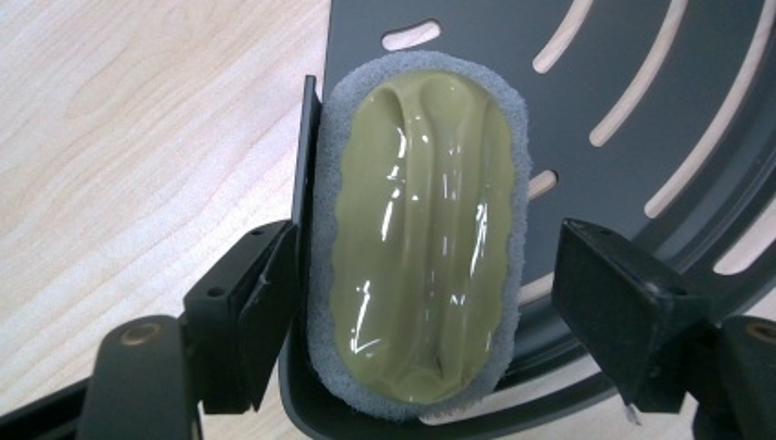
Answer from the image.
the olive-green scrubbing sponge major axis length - 5.4 inches
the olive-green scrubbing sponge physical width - 3.1 inches
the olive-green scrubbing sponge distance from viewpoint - 4.9 inches
